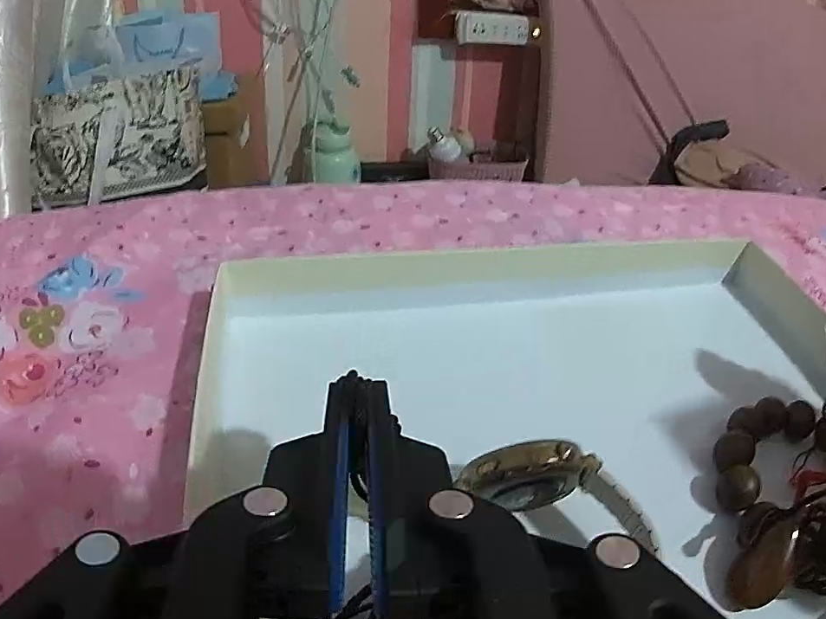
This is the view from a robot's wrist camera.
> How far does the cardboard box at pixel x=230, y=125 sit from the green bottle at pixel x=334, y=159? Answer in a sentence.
The distance of the green bottle at pixel x=334, y=159 from the cardboard box at pixel x=230, y=125 is about 0.275 metres.
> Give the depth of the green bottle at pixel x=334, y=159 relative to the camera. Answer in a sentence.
The estimated depth of the green bottle at pixel x=334, y=159 from the camera is 1.008 metres.
